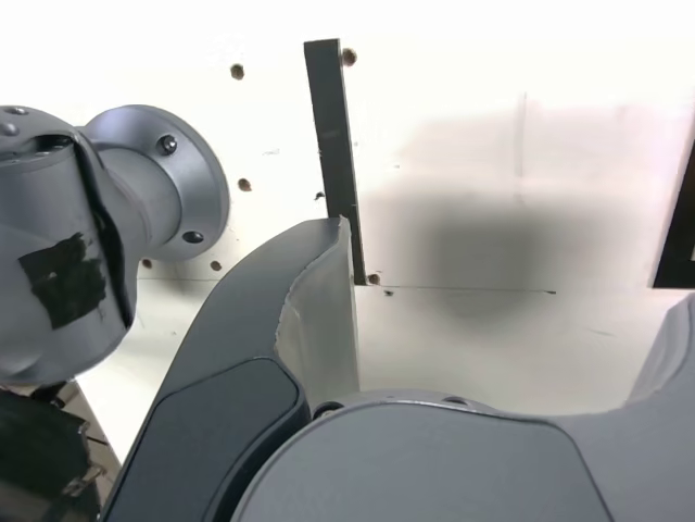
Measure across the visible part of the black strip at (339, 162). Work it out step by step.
Physical span: about 1.9 cm
Edge pixels: (321, 164), (352, 161)
Apparent span = sqrt((352 - 321)^2 + (164 - 161)^2) = 31 px
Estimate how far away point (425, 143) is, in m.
0.234
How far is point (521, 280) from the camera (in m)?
0.261
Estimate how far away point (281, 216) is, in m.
0.276
